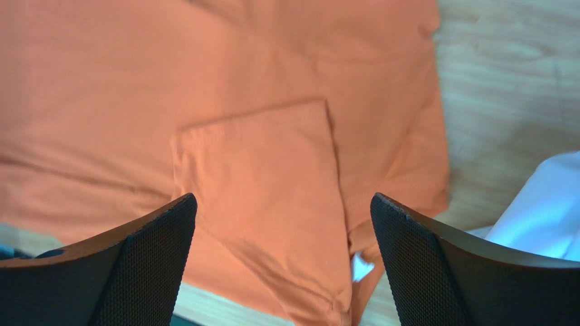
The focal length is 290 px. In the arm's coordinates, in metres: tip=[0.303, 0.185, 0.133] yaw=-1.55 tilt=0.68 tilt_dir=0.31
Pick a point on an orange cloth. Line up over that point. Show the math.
Orange cloth: at (284, 88)
Spot straight below the gripper: (317, 150)
Error right in the image ≈ -0.029 m
Error up in the image ≈ 0.054 m
Image right, in the arm's axes = (cos(yaw), sin(yaw)) = (cos(-1.55), sin(-1.55)) = (0.021, -1.000)
Image up, in the arm's axes = (-sin(yaw), cos(yaw)) = (1.000, 0.021)
Move = error right · image right + error up · image up = -0.029 · (0.021, -1.000) + 0.054 · (1.000, 0.021) = (0.053, 0.030) m
Target = tip + move = (0.303, 0.185) + (0.053, 0.030) = (0.356, 0.215) m
Length of the move = √(0.053² + 0.030²) = 0.061 m
Lined up before moving (within 0.02 m)? 0.061 ≥ 0.02, so no
